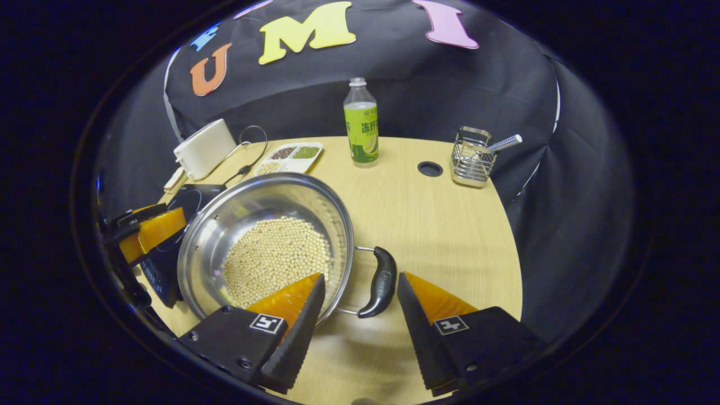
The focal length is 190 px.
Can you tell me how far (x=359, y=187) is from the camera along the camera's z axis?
34.3 centimetres

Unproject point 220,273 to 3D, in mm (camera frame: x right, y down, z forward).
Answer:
(-225, 120, 205)

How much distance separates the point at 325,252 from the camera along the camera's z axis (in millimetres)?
231

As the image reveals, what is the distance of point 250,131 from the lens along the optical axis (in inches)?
21.41

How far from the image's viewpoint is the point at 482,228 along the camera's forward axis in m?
0.246

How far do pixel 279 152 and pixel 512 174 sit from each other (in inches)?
33.89

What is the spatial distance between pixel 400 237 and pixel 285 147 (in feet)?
1.406

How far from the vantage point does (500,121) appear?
16.20 inches

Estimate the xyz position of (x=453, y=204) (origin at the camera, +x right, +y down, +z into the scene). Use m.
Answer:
(0.164, -0.005, 0.290)

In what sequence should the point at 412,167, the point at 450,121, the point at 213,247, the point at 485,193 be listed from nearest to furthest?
the point at 213,247 → the point at 485,193 → the point at 412,167 → the point at 450,121

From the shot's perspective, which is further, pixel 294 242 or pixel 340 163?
pixel 340 163

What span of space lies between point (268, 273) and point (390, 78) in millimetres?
620

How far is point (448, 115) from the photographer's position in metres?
0.467

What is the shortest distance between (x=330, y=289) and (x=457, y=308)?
143 mm

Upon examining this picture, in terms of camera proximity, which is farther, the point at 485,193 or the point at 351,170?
the point at 351,170

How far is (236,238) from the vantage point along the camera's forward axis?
0.822 feet

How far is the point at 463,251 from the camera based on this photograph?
0.744ft

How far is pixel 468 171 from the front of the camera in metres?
0.298

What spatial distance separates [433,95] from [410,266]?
548 millimetres

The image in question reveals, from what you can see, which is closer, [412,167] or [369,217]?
[369,217]

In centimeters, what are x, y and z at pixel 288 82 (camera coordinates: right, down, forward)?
(-24.7, -47.8, 43.3)

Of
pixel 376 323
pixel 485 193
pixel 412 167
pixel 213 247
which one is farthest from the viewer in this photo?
pixel 412 167

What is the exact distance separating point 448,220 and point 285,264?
0.851ft
